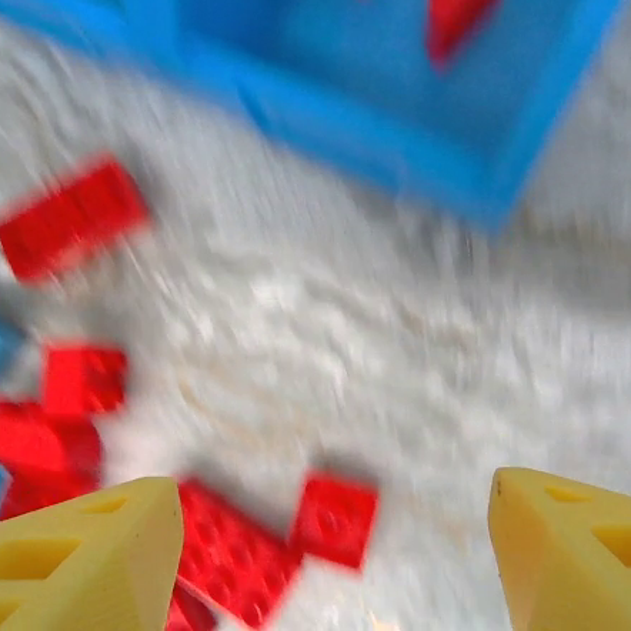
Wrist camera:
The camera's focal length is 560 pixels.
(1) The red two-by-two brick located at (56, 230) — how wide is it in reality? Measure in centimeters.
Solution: Around 3.5 cm
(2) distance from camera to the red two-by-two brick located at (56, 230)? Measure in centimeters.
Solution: Around 24.9 cm
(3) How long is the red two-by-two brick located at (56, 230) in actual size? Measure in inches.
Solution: Around 2.6 in
